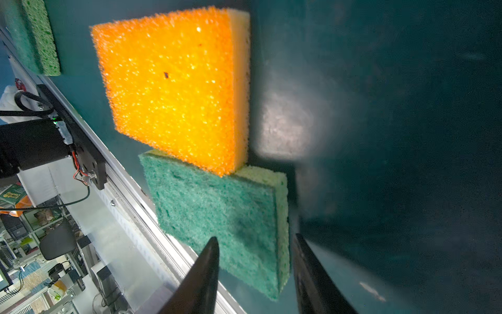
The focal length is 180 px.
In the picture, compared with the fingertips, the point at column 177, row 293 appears lower.
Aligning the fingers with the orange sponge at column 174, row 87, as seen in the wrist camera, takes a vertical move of 7.4 cm up.
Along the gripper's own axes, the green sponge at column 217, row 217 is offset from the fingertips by 2.0 cm to the left, 0.8 cm up and 1.2 cm forward.
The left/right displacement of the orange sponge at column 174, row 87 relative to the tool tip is 3.8 cm to the left.
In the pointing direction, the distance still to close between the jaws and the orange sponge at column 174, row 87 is 2.5 cm.
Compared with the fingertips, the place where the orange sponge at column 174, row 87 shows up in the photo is higher.
